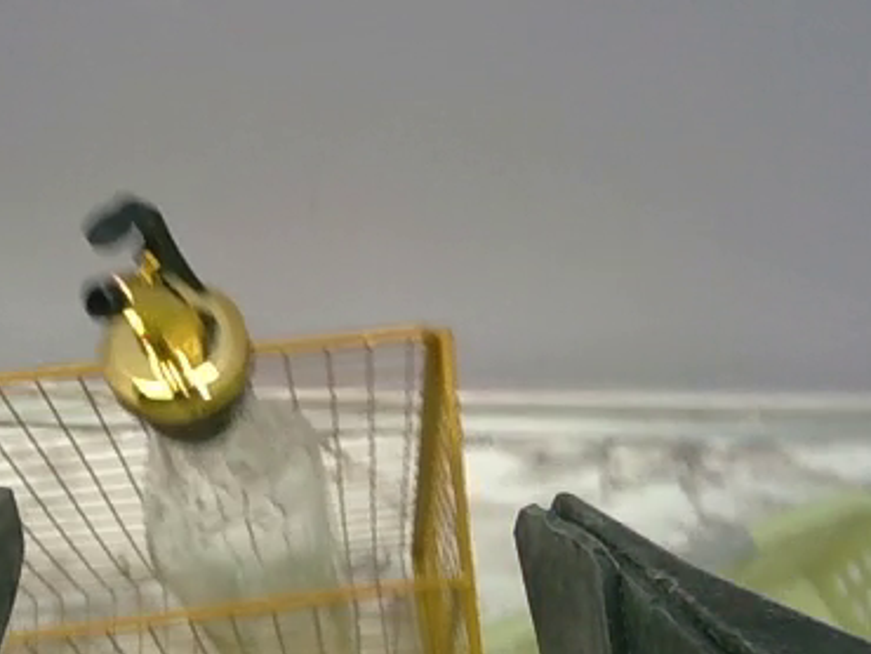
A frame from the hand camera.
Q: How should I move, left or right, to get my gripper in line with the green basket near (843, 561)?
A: Going by the photo, right.
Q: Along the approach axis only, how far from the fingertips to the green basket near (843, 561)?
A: Looks like 139 mm.
